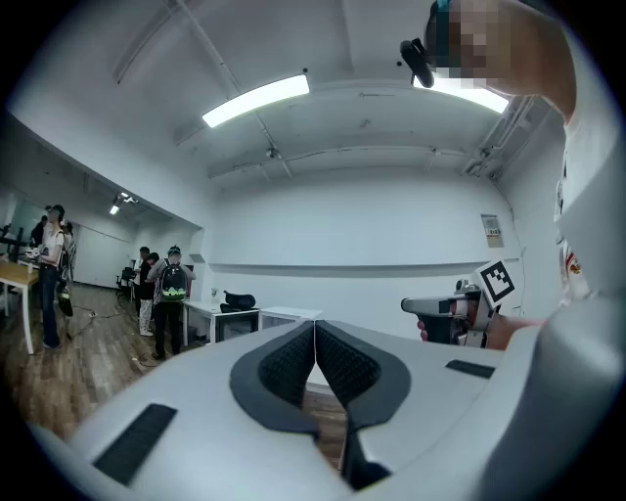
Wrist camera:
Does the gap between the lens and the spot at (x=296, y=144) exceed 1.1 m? yes
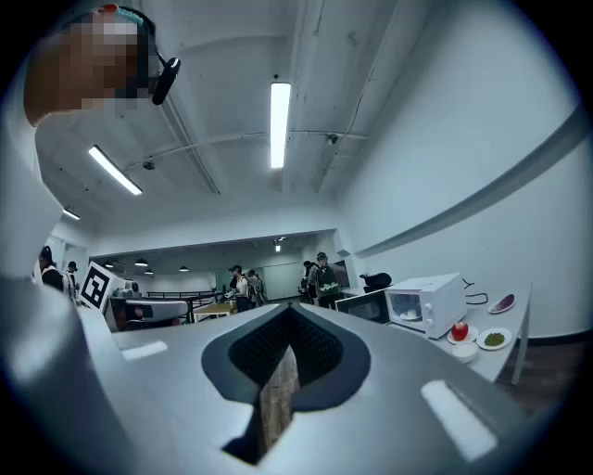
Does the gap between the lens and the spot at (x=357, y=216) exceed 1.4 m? yes
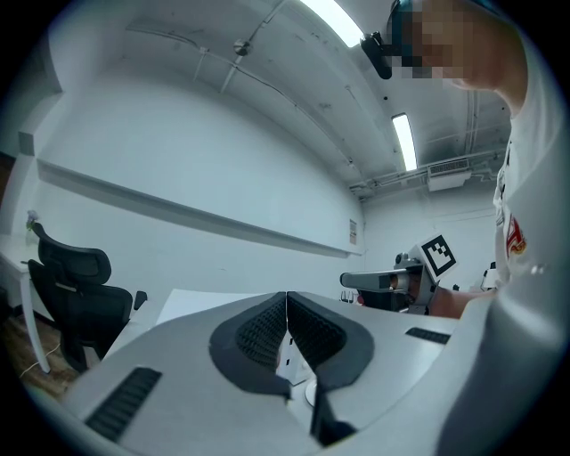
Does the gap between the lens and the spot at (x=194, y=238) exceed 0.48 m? yes
